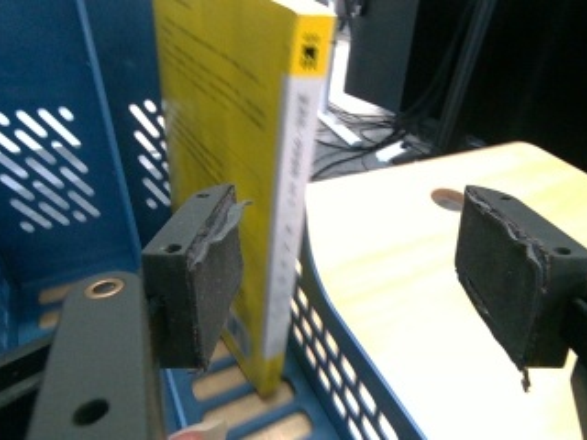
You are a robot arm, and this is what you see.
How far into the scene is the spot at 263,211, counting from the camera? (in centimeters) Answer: 18.0 centimeters
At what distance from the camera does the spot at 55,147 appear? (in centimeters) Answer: 26.8 centimeters
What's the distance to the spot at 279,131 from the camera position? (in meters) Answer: 0.152 meters
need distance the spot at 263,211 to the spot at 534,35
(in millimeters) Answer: 1506 millimeters
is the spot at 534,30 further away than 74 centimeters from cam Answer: yes
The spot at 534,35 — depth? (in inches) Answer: 50.2 inches
